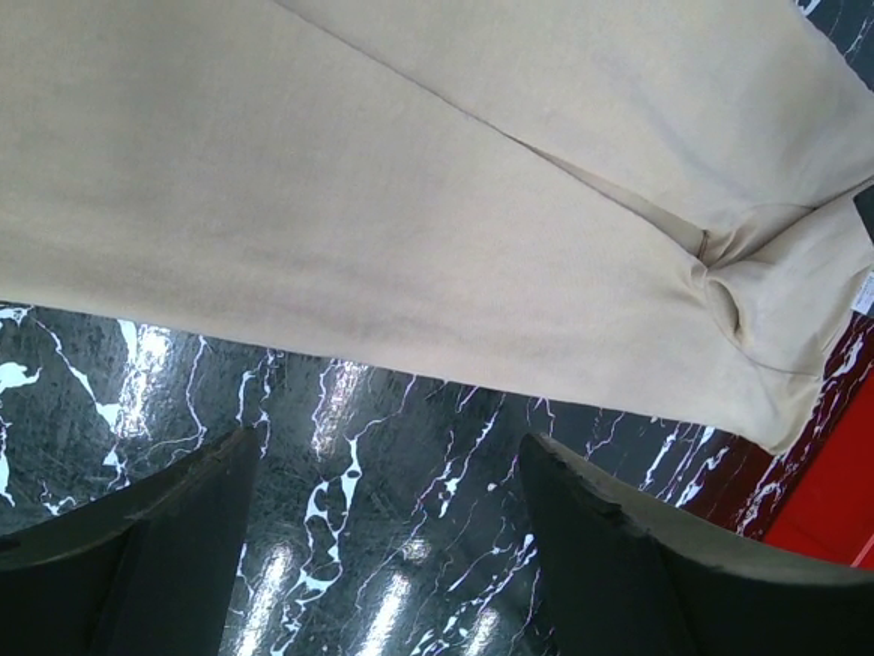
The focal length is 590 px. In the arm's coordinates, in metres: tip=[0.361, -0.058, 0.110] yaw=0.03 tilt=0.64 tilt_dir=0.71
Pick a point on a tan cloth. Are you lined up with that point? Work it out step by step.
Tan cloth: pixel (551, 198)
Where the gripper would land if lowered straight down: (267, 315)
Error right in the picture ~ 0.134 m
Error up in the picture ~ 0.032 m
Picture right, in the arm's axes = (cos(yaw), sin(yaw)) = (cos(0.03), sin(0.03)) = (1.000, 0.030)
Picture up, in the arm's axes = (-sin(yaw), cos(yaw)) = (-0.030, 1.000)
Move = error right * picture right + error up * picture up = 0.134 * (1.000, 0.030) + 0.032 * (-0.030, 1.000) = (0.133, 0.036) m
Target = tip + move = (0.361, -0.058) + (0.133, 0.036) = (0.494, -0.022) m
Length of the move = sqrt(0.133**2 + 0.036**2) = 0.138 m
Lined up (within 0.02 m)? 0.138 >= 0.02, so no
